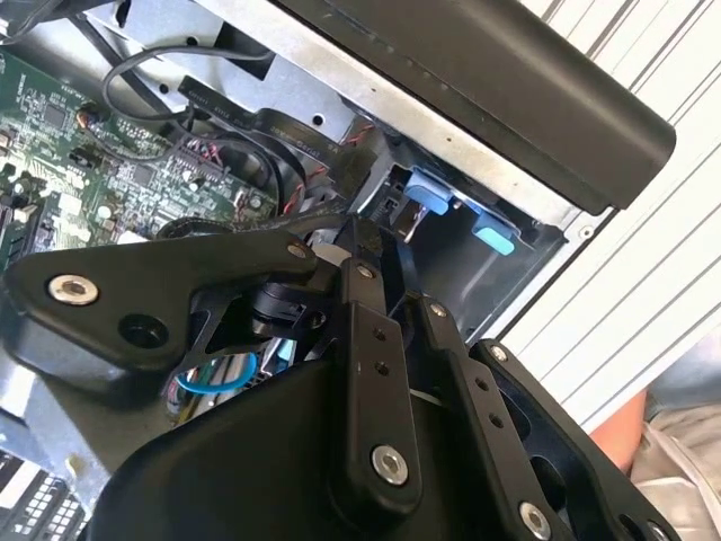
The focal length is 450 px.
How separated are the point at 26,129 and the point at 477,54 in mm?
284

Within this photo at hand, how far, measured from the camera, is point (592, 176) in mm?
145

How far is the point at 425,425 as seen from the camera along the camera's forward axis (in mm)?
84

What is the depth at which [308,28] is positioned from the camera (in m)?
0.124

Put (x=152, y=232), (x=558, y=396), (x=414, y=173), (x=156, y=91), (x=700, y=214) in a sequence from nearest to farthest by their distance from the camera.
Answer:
(x=414, y=173)
(x=156, y=91)
(x=152, y=232)
(x=700, y=214)
(x=558, y=396)

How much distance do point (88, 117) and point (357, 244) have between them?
21.5 centimetres

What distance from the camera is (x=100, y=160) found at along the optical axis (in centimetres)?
28.4

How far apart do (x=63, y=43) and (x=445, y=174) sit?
252 mm

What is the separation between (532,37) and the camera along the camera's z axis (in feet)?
0.425

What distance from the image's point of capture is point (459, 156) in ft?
0.466

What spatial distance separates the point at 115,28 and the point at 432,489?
20.7 cm

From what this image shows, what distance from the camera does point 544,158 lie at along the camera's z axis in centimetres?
14.2

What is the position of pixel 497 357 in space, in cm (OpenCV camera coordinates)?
(3.5, 2.3, 11.4)

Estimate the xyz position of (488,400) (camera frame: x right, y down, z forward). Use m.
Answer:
(0.026, 0.026, 0.088)

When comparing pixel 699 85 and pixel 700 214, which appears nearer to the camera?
pixel 699 85

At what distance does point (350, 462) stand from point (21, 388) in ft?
0.162

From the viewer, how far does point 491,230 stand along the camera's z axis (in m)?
0.162

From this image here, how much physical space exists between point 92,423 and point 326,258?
0.229 ft

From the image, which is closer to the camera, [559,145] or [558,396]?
[559,145]

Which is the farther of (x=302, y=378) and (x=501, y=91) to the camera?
(x=501, y=91)

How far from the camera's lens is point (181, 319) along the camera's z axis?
74 millimetres

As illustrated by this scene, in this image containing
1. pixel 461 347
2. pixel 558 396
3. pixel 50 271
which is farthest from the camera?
pixel 558 396

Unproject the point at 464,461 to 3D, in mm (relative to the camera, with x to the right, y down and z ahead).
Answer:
(18, 34, 78)
